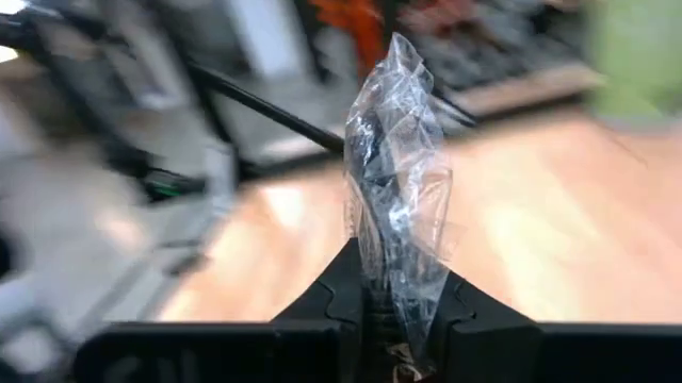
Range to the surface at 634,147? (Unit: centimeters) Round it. 44 centimeters.
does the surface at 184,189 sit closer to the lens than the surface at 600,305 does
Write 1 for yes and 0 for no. 0
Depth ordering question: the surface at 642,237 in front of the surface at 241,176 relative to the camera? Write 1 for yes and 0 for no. 1
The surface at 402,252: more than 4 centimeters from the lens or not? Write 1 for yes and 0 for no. 1
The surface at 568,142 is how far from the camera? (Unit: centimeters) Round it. 50 centimeters.
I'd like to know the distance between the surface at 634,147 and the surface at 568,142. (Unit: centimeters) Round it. 8 centimeters.
